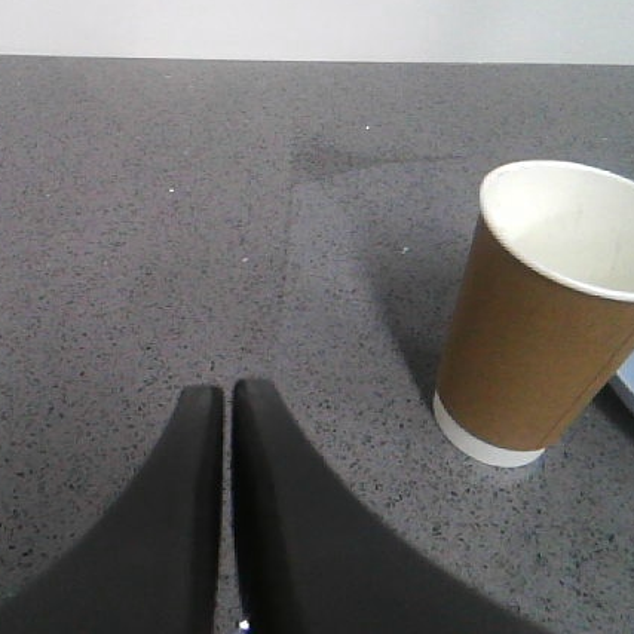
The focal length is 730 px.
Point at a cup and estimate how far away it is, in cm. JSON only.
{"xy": [581, 259], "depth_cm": 35.0}
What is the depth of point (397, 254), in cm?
47.2
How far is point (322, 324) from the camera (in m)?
0.420
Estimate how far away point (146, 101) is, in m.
0.601
